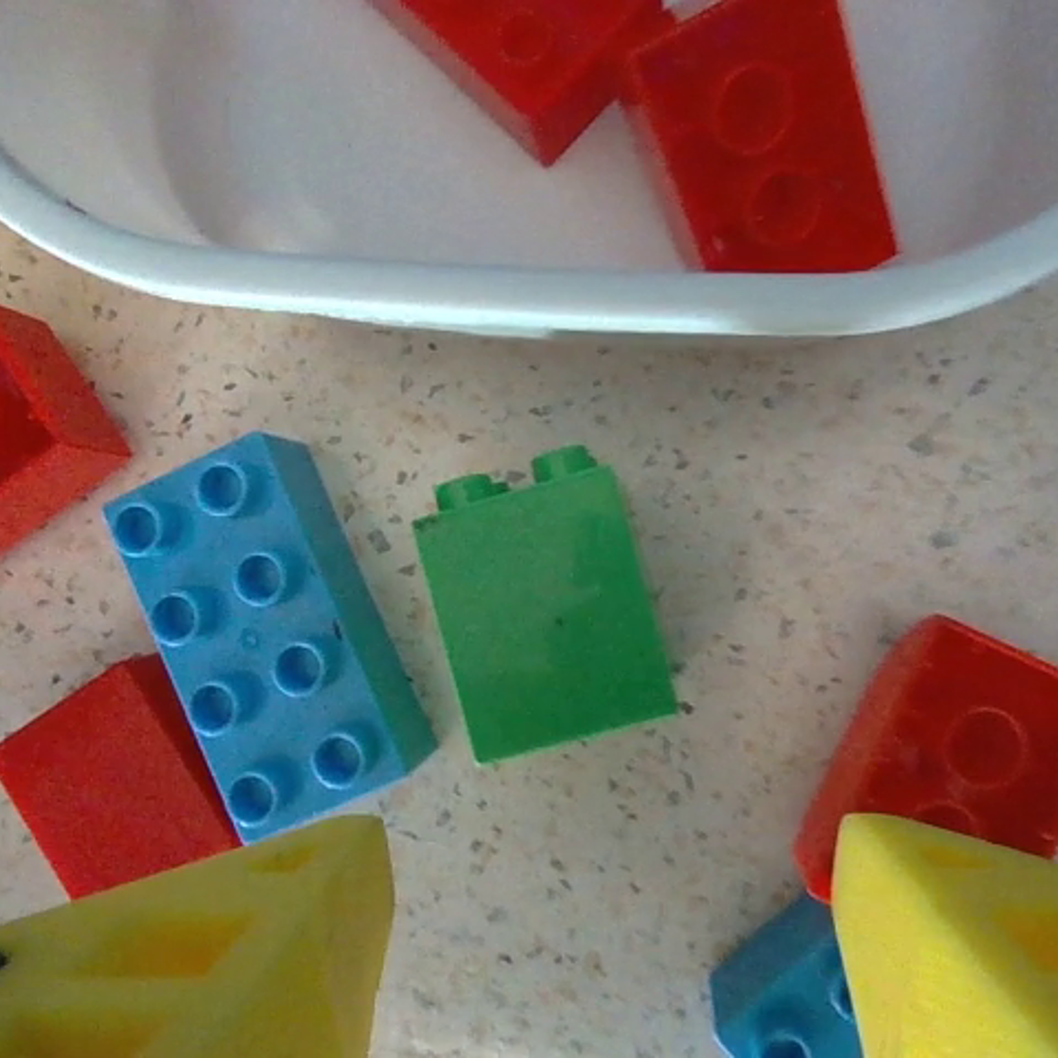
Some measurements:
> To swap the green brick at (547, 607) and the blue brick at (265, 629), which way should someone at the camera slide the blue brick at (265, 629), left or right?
right
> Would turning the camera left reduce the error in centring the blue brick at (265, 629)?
yes
